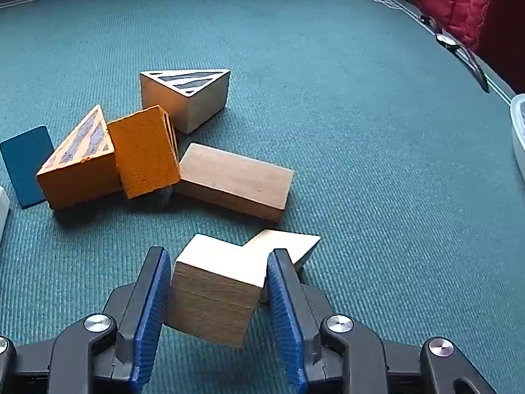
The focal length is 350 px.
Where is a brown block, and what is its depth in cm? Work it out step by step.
Pixel: (144, 141)
Edges: (133, 114), (158, 188)
Size in the image = sqrt((158 - 133)^2 + (188 - 114)^2) = 78 px
True size ≈ 4.1 cm
Depth = focal length * true size / size in the image = 350 * 4.1 / 78 = 18.4 cm
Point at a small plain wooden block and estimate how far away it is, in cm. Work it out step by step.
Pixel: (242, 184)
Edges: (180, 167), (286, 196)
Size in the image = sqrt((286 - 180)^2 + (196 - 167)^2) = 110 px
True size ≈ 5.7 cm
Depth = focal length * true size / size in the image = 350 * 5.7 / 110 = 18.1 cm
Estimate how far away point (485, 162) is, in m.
0.226
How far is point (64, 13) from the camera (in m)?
0.345
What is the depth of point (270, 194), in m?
0.174
